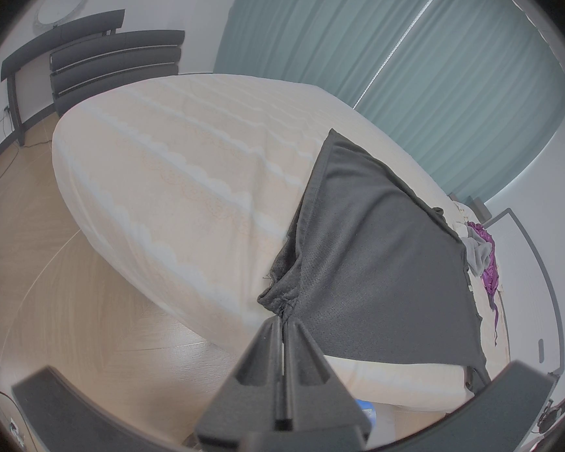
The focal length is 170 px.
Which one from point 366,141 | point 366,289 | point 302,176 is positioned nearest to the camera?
point 366,289

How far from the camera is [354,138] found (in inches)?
18.23

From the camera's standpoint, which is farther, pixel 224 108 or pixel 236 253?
pixel 224 108

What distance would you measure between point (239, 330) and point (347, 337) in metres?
0.09

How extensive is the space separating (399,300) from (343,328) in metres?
0.09

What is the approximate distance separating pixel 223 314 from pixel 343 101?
5.865 feet

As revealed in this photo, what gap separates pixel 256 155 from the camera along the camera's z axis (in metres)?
0.20

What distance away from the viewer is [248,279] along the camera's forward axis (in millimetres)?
123

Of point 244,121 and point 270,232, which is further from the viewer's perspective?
point 244,121

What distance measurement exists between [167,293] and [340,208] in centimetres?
20.0

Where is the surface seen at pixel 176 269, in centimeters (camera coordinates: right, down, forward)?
(-8.1, 3.3, 11.4)

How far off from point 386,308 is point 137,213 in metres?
0.25

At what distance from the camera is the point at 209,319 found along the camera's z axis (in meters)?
0.12

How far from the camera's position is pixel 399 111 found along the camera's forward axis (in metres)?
1.14

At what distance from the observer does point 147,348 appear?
31.1 cm

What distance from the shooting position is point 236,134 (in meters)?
0.21

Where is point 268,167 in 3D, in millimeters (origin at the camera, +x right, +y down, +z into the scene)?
(-17, -71, 198)

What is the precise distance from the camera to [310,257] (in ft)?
0.47

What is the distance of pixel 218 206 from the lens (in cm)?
14.2

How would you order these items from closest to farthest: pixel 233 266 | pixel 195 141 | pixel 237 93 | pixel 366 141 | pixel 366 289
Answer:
pixel 233 266 < pixel 366 289 < pixel 195 141 < pixel 237 93 < pixel 366 141

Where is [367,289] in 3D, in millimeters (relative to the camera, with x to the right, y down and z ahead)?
(84, 62, 149)

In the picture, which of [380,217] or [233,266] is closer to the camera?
[233,266]

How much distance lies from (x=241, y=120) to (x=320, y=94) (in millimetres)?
814
